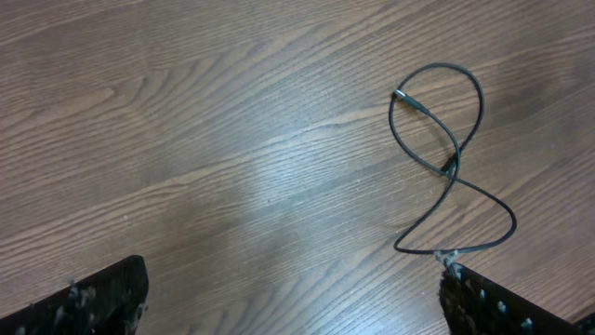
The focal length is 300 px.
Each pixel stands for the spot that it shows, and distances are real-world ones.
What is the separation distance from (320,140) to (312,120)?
2.7 cm

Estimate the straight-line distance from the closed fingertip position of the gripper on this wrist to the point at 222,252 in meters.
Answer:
0.273

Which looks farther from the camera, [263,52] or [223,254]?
[263,52]

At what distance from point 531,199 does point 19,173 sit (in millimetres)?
625

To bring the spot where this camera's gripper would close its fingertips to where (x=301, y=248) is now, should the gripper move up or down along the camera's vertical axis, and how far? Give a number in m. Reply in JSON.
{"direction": "down", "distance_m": 0.063}

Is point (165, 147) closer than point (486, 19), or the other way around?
point (165, 147)

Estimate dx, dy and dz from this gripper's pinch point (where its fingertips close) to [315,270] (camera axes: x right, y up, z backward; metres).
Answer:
(0.021, -0.088, -0.264)

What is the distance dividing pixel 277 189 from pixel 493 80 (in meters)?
0.332

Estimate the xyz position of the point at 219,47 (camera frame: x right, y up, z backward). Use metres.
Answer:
(-0.096, 0.145, -0.365)

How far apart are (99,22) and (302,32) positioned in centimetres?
23.9

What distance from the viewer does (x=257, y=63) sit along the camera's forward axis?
1.215 ft

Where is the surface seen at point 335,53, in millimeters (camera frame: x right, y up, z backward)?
(46, 146, -385)

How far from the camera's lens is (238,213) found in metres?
0.353

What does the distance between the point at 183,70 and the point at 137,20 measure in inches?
3.19

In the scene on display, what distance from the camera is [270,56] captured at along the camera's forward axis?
0.373 metres

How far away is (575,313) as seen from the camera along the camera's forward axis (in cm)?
40.2

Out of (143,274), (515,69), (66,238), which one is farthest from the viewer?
(515,69)

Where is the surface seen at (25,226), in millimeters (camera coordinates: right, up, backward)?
(-294, -63, -321)

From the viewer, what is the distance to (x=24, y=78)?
33.3 cm

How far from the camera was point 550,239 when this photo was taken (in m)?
0.406

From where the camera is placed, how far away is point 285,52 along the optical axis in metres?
0.376

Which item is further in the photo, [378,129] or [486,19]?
[486,19]

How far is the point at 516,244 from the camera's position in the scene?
0.398 metres

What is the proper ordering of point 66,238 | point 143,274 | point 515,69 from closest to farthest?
point 143,274, point 66,238, point 515,69

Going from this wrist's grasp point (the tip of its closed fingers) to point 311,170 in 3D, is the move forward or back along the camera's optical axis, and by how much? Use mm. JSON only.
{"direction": "forward", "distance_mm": 273}

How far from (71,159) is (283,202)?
241 millimetres

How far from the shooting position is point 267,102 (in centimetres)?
36.8
